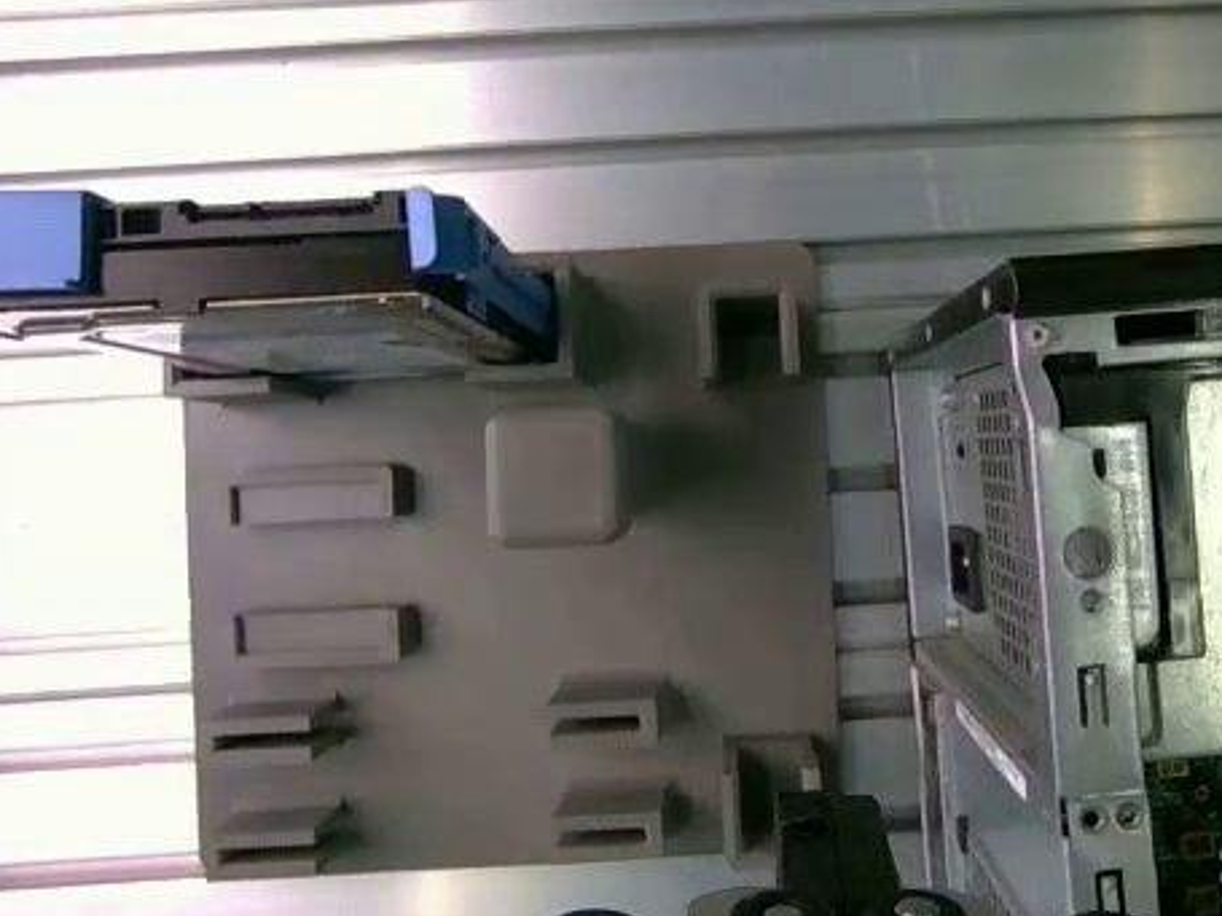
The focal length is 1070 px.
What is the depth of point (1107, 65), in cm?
37.7
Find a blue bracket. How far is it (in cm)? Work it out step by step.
Location: (22, 243)
Opposite edges: (25, 192), (25, 294)
Size in the image = 294 - 192 = 102 px
Real size ≈ 2.1 cm
Distance from the camera = focal length * real size / size in the image = 1070 * 2.1 / 102 = 22.0 cm
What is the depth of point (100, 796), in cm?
36.0
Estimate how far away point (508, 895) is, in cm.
36.2
